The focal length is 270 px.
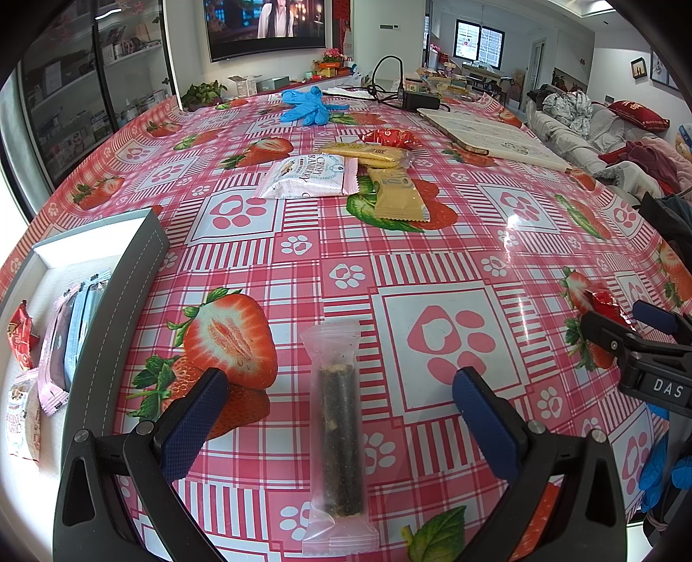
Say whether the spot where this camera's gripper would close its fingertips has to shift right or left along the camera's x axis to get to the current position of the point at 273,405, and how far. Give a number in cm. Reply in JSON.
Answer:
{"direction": "left", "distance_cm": 2.8}

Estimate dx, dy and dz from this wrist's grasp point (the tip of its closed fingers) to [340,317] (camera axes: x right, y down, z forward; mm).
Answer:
(1, -24, 0)

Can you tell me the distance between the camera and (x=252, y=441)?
0.09 m

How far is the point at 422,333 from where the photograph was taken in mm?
125

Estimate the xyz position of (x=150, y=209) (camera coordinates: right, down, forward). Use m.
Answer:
(-0.125, -0.057, 0.137)

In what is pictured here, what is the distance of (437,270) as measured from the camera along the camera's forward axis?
150mm

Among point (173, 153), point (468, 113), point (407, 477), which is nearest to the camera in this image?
point (407, 477)

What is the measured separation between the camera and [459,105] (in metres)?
0.46

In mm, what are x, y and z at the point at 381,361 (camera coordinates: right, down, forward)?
(19, 30, 117)

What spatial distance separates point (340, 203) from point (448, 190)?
0.323ft

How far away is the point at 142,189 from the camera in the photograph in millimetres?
232

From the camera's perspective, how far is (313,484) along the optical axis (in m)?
0.08

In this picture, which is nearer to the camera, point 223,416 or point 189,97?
point 223,416

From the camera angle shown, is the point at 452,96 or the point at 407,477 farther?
the point at 452,96

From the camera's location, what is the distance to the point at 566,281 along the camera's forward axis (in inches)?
5.73

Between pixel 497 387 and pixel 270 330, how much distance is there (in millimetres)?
115

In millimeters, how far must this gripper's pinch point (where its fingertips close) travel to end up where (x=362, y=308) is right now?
31

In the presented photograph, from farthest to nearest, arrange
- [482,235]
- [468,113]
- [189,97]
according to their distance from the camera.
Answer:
1. [189,97]
2. [468,113]
3. [482,235]

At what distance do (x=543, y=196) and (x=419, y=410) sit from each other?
0.28m

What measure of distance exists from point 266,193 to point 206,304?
0.324 feet

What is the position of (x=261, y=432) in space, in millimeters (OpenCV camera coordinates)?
(-32, 57, 96)

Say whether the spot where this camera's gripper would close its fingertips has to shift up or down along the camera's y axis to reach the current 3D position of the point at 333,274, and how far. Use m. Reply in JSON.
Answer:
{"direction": "up", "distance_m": 0.046}

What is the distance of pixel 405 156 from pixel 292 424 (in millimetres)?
223

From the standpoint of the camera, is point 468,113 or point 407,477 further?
point 468,113

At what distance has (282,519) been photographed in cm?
7.4

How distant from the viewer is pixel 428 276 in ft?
0.48

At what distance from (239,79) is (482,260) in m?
2.42
